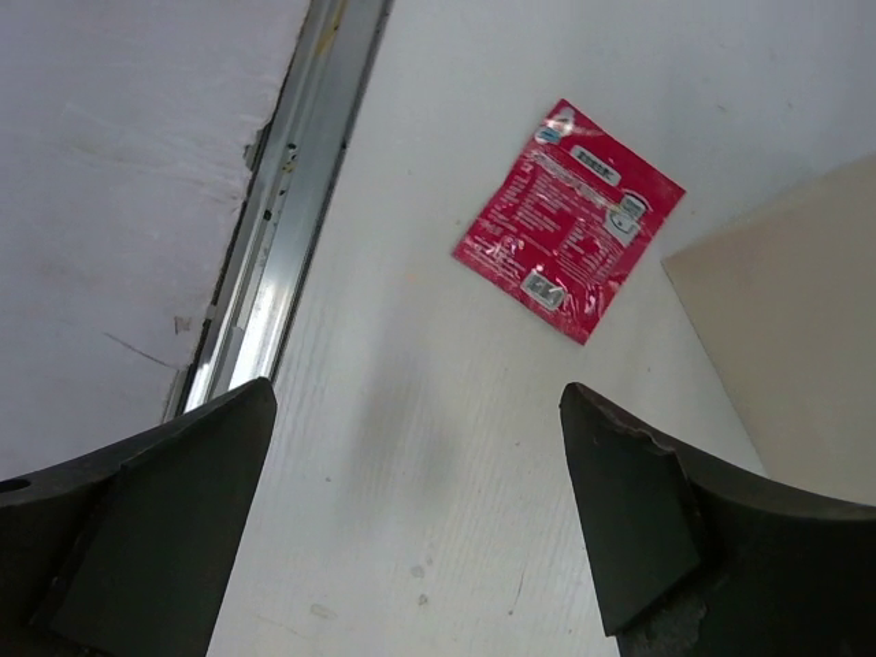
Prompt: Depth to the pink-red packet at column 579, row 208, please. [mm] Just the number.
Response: 298

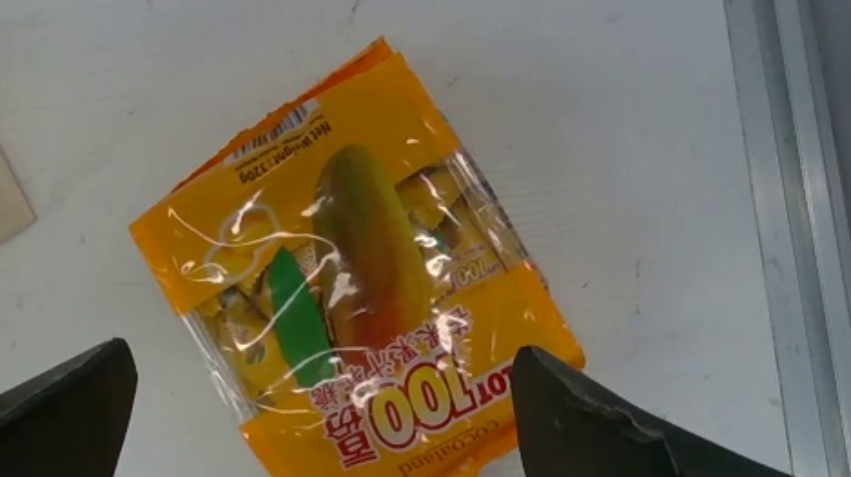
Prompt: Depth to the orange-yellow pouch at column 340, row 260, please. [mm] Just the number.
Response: 277

